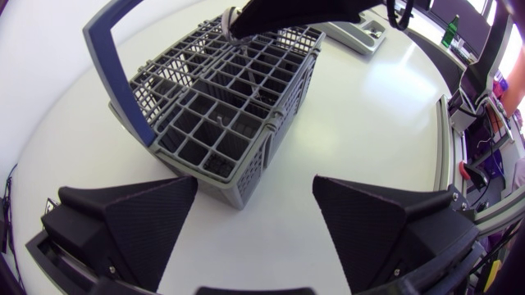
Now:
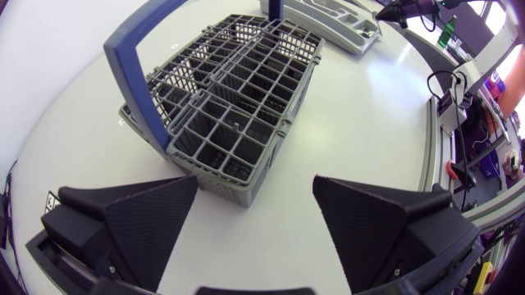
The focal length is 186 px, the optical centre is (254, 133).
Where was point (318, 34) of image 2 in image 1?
[325, 32]
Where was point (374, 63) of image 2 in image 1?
[382, 63]
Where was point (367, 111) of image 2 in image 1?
[378, 112]
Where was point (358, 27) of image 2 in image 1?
[366, 27]
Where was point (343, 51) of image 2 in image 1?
[353, 51]
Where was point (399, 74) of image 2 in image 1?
[406, 74]
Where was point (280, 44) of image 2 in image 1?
moved
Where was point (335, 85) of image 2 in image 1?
[345, 85]
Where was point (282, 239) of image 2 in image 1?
[296, 246]
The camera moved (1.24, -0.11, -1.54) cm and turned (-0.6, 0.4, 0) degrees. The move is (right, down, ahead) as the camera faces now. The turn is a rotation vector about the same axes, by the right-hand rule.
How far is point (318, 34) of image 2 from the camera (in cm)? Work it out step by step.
In image 1: (325, 32)
Lens distortion: too large to triangulate
Depth ≈ 42.7 cm
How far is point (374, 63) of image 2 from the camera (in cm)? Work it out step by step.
In image 1: (382, 63)
Lens distortion: too large to triangulate
Depth ≈ 39.0 cm
